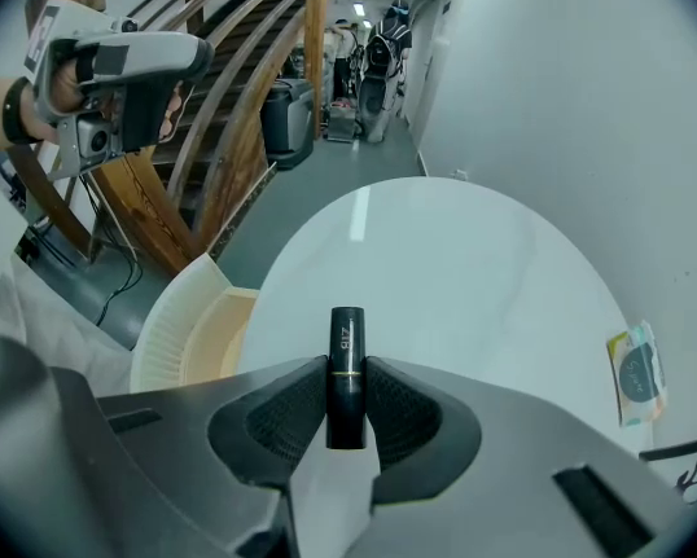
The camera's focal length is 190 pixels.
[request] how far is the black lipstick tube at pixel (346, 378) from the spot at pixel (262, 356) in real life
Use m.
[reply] 0.063
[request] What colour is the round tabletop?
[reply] White
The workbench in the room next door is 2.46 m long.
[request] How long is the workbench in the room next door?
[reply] 2.46 m
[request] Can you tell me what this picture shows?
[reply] A gripper holds a small black tube over a round white table, with a wooden staircase, a hand holding another device and a cluttered corridor in the background.
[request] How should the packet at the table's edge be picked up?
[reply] Gently, without squashing or tearing it
